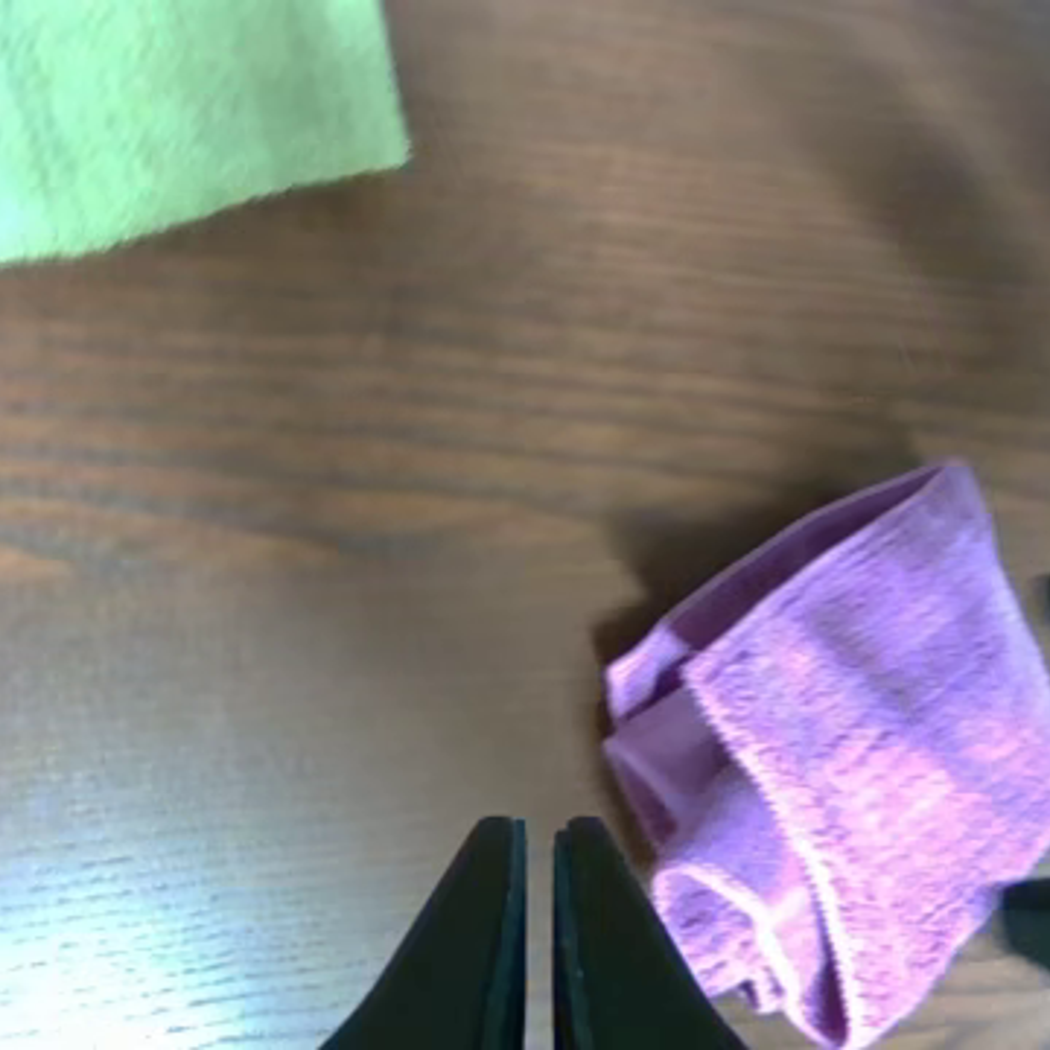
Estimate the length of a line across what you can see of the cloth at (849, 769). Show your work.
True size ~ 13.4 cm
Opposite edges: (751, 554), (941, 971)
Size in the image = sqrt((941 - 751)**2 + (971 - 554)**2) = 458 px
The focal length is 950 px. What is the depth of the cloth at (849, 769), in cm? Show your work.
Depth = focal length * true size / size in the image = 950 * 13.4 / 458 = 27.8 cm
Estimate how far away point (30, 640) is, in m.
0.26
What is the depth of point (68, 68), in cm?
23.3
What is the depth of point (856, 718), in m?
0.27
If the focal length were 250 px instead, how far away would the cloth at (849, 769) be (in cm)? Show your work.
Depth = focal length * true size / size in the image = 250 * 13.4 / 458 = 7.3 cm
